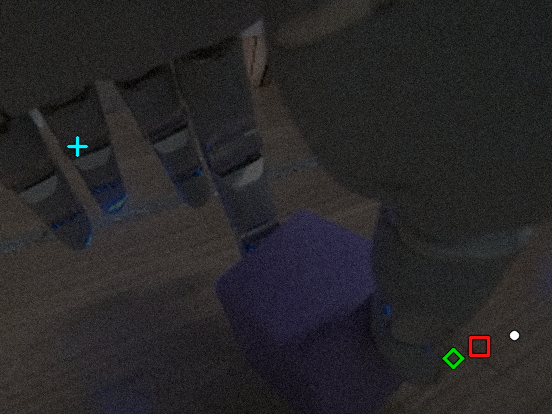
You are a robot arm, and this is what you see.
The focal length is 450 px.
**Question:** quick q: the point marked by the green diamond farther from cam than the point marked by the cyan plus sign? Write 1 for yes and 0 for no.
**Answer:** 1

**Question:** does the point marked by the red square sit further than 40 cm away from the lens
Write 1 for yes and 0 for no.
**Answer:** 0

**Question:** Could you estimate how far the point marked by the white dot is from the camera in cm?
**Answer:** around 22.5 cm

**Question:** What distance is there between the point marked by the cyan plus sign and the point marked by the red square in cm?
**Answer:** around 17.8 cm

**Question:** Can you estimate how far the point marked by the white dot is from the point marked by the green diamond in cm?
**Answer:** around 3.1 cm

